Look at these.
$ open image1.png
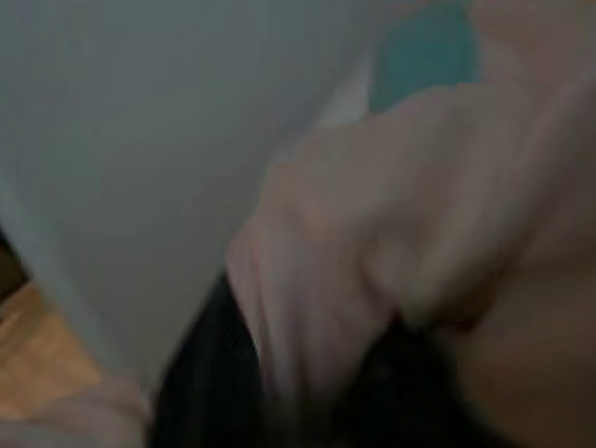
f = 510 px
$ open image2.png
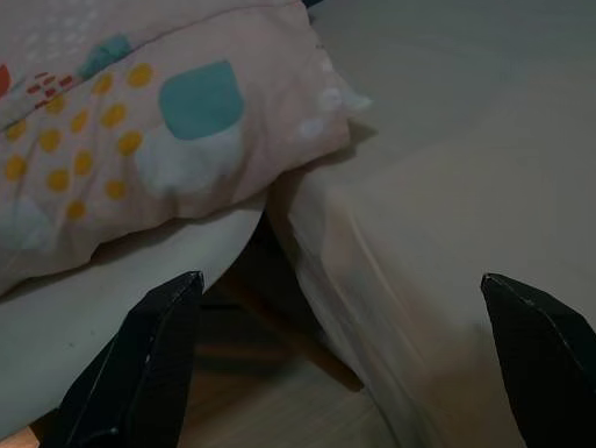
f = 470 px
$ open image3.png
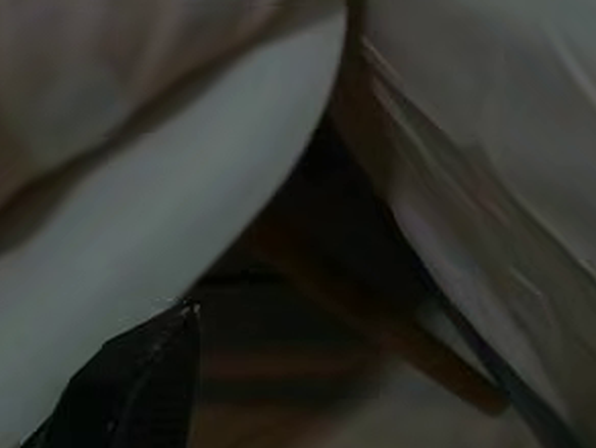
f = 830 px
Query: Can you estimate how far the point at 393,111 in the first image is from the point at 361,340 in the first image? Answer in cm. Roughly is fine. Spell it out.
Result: three centimetres
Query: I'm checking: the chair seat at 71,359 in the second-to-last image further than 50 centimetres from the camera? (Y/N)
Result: N
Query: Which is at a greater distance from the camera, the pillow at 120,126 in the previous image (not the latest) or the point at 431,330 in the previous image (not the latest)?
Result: the pillow at 120,126 in the previous image (not the latest)
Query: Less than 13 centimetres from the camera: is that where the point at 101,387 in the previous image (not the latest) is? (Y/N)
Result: Y
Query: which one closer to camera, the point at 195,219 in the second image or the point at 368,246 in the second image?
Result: the point at 368,246 in the second image
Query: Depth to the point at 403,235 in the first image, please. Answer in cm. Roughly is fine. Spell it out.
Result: seven centimetres
